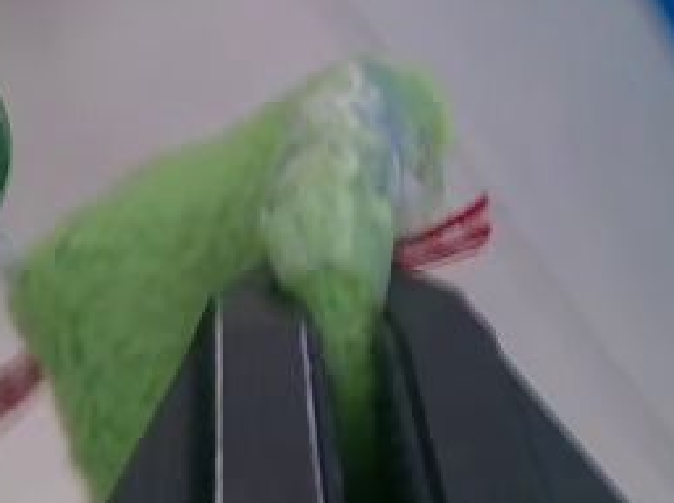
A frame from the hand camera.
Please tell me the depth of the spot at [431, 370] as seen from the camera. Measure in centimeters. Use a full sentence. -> The camera sees the spot at [431, 370] at a depth of 7.3 centimeters.
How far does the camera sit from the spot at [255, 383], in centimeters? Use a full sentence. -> From the lens, the spot at [255, 383] is about 7.1 centimeters away.
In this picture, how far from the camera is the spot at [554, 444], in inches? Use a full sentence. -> The range from the camera to the spot at [554, 444] is 2.7 inches.
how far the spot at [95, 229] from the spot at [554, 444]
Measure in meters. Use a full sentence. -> distance from the spot at [95, 229] to the spot at [554, 444] is roughly 0.057 meters
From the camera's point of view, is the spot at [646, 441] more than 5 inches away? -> yes
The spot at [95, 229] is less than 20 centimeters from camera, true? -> yes
